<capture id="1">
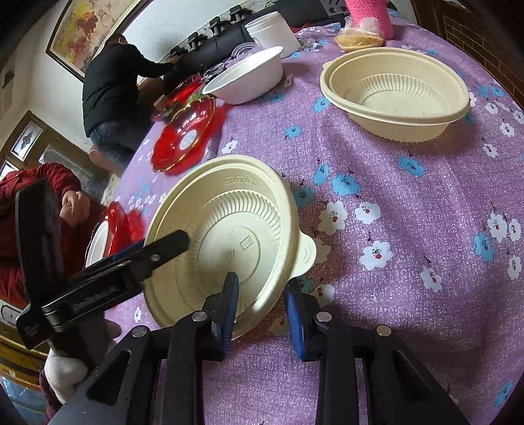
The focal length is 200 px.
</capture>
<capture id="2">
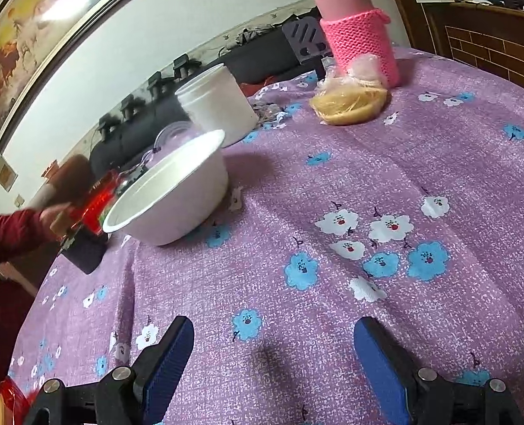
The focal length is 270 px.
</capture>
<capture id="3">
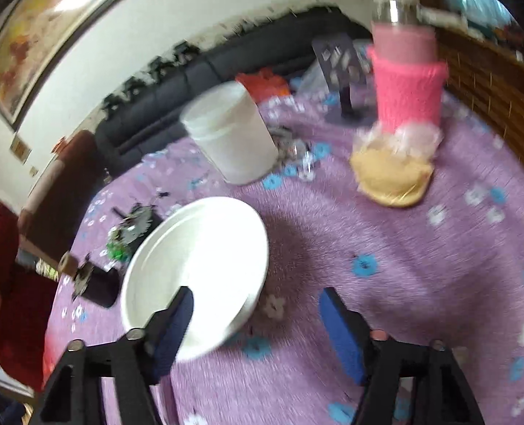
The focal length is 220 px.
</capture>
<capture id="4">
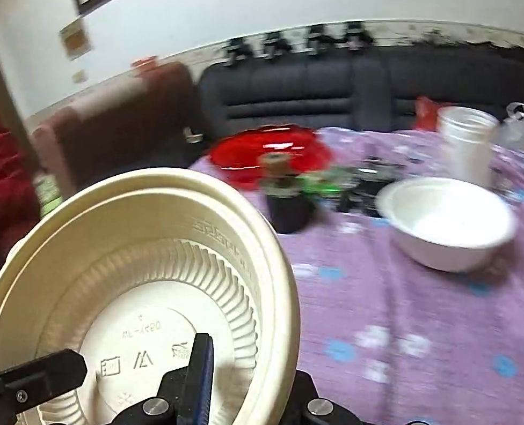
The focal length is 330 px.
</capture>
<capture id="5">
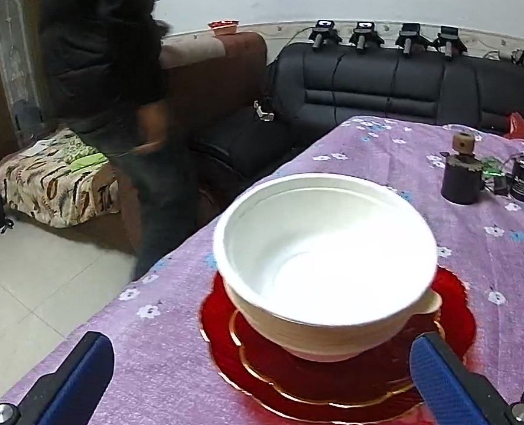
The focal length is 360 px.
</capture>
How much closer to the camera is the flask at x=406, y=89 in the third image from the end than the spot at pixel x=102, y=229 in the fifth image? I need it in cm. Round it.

160

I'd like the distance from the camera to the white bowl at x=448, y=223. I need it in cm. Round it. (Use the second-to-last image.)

34

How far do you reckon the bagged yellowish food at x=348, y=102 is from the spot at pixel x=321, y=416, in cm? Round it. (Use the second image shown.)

26

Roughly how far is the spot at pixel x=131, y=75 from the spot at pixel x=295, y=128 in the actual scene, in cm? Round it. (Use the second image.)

151

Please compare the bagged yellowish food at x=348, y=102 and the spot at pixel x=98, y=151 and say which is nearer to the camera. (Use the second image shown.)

bagged yellowish food at x=348, y=102

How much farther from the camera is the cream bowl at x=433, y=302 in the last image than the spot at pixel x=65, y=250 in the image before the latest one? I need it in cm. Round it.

6

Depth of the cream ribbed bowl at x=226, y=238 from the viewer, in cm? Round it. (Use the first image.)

16

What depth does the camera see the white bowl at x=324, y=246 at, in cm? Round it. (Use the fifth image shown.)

28

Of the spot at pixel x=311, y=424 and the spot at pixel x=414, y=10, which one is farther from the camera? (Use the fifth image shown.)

spot at pixel x=414, y=10

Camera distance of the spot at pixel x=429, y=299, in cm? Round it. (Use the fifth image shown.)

20

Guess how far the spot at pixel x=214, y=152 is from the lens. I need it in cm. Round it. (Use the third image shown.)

23

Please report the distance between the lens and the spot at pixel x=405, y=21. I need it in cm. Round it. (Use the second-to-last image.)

125

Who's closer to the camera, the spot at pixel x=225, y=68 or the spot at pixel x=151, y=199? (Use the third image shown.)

spot at pixel x=151, y=199

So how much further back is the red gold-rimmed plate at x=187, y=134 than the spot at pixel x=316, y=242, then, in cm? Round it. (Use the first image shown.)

20

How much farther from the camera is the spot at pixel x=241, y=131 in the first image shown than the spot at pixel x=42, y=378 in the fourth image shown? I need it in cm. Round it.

15

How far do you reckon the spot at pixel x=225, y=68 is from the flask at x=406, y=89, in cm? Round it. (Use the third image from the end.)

108

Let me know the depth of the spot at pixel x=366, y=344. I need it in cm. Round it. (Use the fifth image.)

20

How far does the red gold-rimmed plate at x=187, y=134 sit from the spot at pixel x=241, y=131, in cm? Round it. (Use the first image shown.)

15

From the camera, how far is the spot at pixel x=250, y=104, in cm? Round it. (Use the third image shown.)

22

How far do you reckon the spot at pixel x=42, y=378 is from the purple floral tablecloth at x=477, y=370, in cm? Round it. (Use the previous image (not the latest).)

29

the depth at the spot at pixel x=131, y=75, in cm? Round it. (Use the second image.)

131

